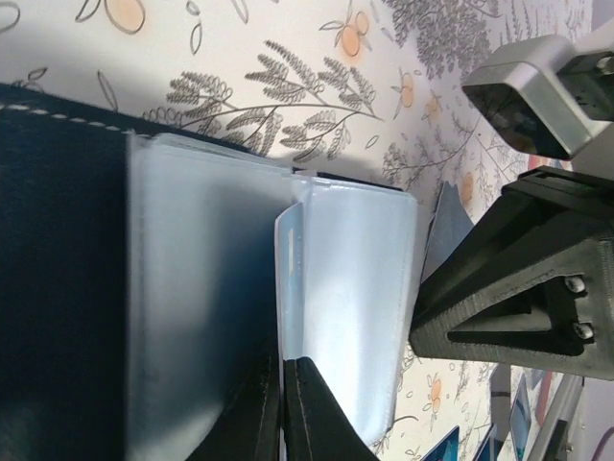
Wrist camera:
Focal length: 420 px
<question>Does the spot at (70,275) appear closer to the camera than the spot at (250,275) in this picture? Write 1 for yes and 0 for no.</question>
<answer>1</answer>
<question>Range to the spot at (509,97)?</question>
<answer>around 6.2 inches</answer>
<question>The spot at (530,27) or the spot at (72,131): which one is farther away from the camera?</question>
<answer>the spot at (530,27)</answer>
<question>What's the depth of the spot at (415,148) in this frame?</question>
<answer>around 7.9 inches</answer>
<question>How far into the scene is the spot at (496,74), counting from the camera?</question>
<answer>around 6.3 inches</answer>
